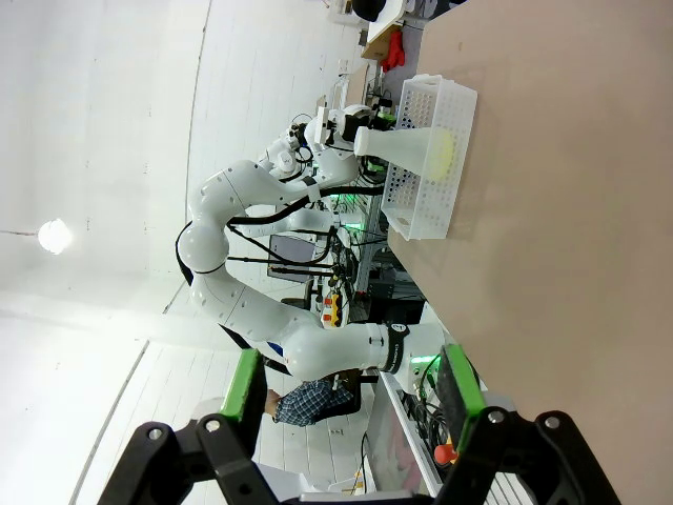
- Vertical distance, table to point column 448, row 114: 2 inches.
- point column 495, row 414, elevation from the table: 9 inches.
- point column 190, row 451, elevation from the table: 13 inches.
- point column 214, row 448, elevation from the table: 13 inches.
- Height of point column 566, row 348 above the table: 0 inches.
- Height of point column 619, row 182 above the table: 0 inches.
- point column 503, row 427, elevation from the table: 9 inches.
